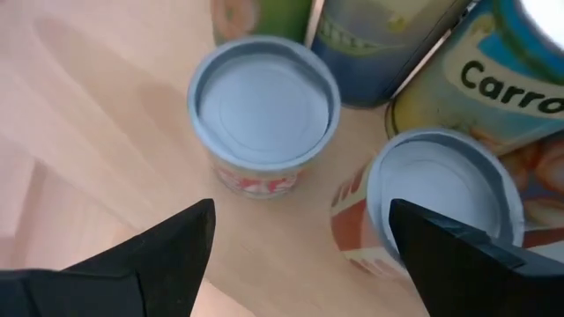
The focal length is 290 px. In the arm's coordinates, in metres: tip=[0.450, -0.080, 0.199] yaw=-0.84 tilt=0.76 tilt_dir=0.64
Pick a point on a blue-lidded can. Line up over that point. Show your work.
Blue-lidded can: pixel (376, 35)
Spot straight below the gripper: (290, 230)
Offset right in the image ≈ 0.033 m
Offset up in the image ≈ 0.078 m
Image right, in the arm's axes = (cos(yaw), sin(yaw)) = (cos(-0.84), sin(-0.84)) = (0.667, -0.745)
Image up, in the arm's axes = (-sin(yaw), cos(yaw)) = (0.745, 0.667)
Move = offset right × image right + offset up × image up = 0.033 × (0.667, -0.745) + 0.078 × (0.745, 0.667) = (0.080, 0.027) m
New position = tip + move = (0.450, -0.080) + (0.080, 0.027) = (0.530, -0.053) m
Distance to move = √(0.080² + 0.027²) = 0.084 m
Lined up before the move (within 0.02 m)? 0.084 ≥ 0.02, so no
